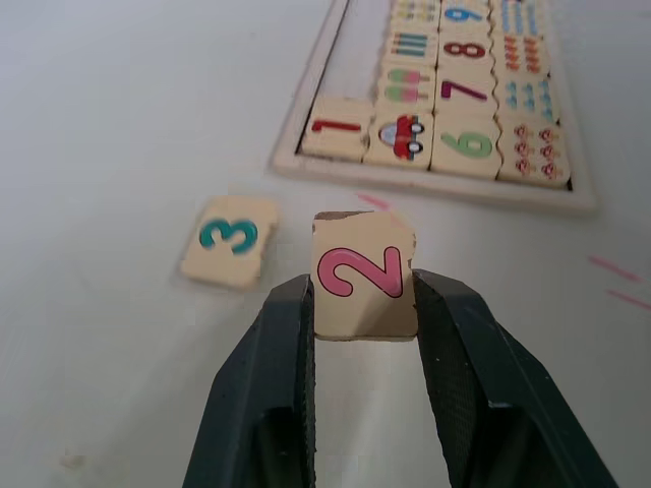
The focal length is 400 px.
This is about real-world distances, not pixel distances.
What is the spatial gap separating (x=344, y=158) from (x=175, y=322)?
0.091 metres

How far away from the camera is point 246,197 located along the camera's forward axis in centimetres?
15.3

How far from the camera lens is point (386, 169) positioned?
0.533 ft

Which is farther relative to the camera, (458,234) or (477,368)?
(458,234)

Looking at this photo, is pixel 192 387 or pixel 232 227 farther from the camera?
pixel 232 227

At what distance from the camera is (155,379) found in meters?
0.118

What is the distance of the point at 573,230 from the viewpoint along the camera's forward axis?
14.8 cm

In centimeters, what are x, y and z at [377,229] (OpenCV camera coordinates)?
(1.3, -0.4, 10.4)

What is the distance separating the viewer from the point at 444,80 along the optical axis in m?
0.192

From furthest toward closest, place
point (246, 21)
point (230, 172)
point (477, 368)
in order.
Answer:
point (246, 21), point (230, 172), point (477, 368)

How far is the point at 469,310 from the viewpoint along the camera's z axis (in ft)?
0.243

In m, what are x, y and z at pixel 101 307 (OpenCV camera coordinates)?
(-0.074, 0.021, 0.131)

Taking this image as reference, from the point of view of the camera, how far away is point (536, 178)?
0.156 meters

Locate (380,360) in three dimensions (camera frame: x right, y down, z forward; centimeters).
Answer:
(1.7, 3.5, 12.0)

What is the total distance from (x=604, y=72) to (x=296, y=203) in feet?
0.586

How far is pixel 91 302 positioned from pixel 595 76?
0.821 feet

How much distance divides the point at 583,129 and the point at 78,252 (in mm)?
216

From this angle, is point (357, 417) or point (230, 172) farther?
point (230, 172)

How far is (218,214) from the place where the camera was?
14.8 cm

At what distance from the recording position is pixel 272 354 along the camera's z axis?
6.6 cm

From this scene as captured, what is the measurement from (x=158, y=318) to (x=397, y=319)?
79 mm

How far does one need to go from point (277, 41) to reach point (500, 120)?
5.02 inches

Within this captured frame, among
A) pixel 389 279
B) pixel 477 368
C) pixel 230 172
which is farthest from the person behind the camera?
pixel 230 172
